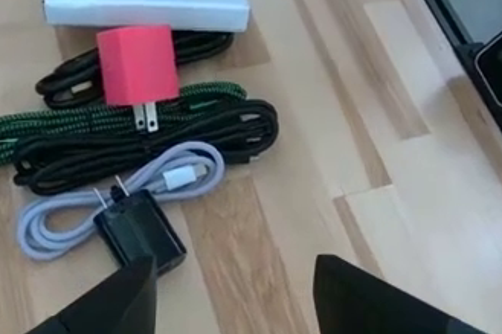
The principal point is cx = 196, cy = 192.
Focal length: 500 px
Tell me the coordinates of the small black adapter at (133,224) in the camera's frame of reference, where the axes are x right, y down, z forward, in cm.
(-3.0, 1.6, 23.9)
where's the red plug relative to the fingertips? xyz in cm, axes x right, y down, z forward
(-3.9, -8.1, 14.4)
